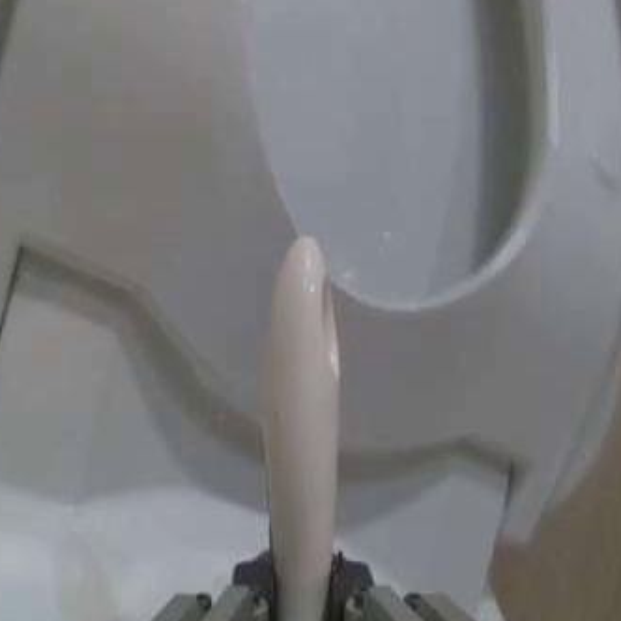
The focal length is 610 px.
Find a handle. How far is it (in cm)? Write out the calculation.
Position in the image: (305, 419)
Edge pixels: (264, 444), (337, 444)
Apparent size = 337 − 264 = 73 px
Actual size ≈ 2.0 cm
Distance = focal length × actual size / apparent size = 610 × 2.0 / 73 = 16.7 cm
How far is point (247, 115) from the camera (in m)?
0.274
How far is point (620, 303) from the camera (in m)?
0.382
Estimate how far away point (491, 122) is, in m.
0.409
